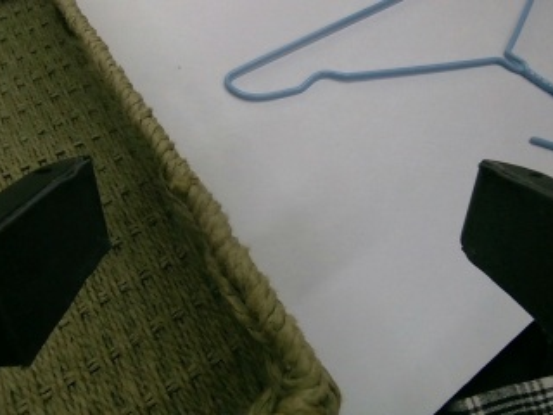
### Estimate the camera's range to the plaid sleeve at [538, 398].
Options: 75.5 cm | 137.4 cm | 41.5 cm | 22.8 cm
22.8 cm

### Estimate, in the real 3D scene, the distance from the point at [384, 57] to the point at [455, 166].
Options: 10.6 cm | 22.7 cm
10.6 cm

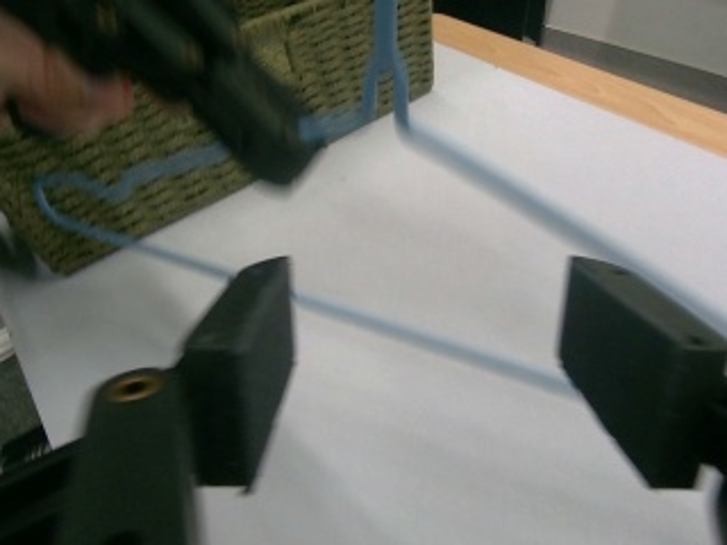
### Estimate the camera's range to the basket at [162, 191].
Options: 77.3 cm | 38.6 cm
38.6 cm

### Estimate, in the real 3D scene, the distance from the point at [435, 507] to the basket at [162, 191].
Options: 60.8 cm | 29.7 cm
29.7 cm

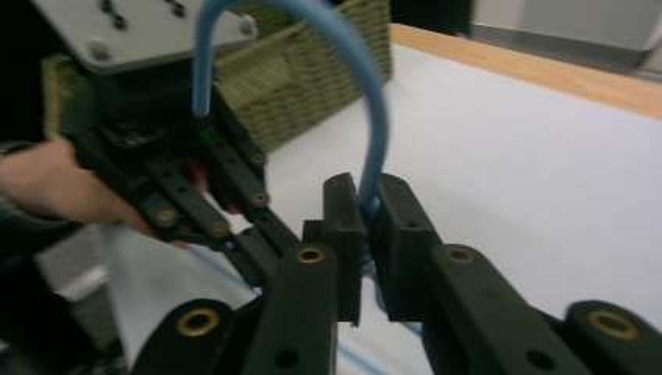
### Estimate the camera's range to the point at [605, 266].
Options: 56.8 cm | 37.2 cm | 86.8 cm | 24.3 cm
24.3 cm

### Estimate, in the real 3D scene, the distance from the point at [263, 83] to the point at [605, 266].
Options: 17.2 cm | 4.2 cm | 8.5 cm | 34.7 cm
34.7 cm

